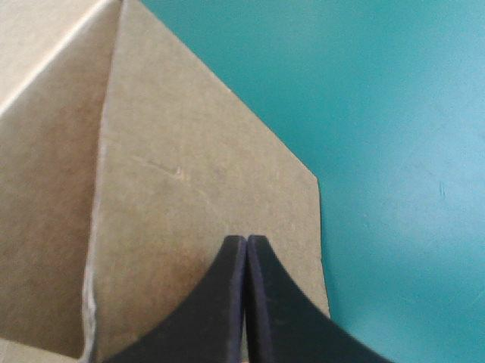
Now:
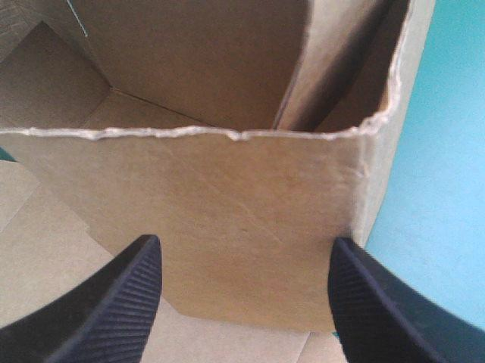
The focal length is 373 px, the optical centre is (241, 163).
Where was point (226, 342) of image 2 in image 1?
hidden
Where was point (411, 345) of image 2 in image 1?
on the gripper
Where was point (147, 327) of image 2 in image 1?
on the gripper
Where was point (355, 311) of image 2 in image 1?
on the gripper
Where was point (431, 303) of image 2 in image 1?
on the gripper
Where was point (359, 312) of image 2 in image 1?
on the gripper
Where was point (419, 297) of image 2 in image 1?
on the gripper
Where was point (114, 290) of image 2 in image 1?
on the gripper
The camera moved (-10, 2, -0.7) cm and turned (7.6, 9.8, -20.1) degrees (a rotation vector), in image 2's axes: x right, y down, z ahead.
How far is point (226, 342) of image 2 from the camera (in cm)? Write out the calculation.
In image 1: hidden, so can't triangulate
Depth by eye ≈ 24.5 cm
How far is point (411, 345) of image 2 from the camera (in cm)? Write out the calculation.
In image 1: it moves with the camera, so can't triangulate
Depth by eye ≈ 6.8 cm
